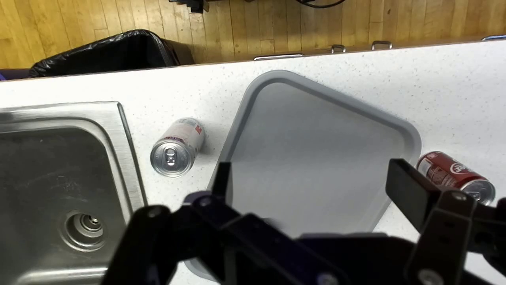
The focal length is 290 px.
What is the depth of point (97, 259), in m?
0.712
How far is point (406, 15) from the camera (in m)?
1.208
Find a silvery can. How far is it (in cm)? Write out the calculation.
Pixel: (182, 143)
Endpoints: (163, 134), (194, 161)
Size in the image = sqrt((194 - 163)^2 + (161 - 134)^2) = 41 px
Physical size: about 5.3 cm
Distance from the camera = focal length * physical size / size in the image = 290 * 5.3 / 41 = 37.5 cm
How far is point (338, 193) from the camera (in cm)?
51.1
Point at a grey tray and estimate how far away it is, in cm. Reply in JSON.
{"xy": [316, 139], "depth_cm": 47.7}
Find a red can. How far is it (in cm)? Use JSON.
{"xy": [446, 172], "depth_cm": 42.9}
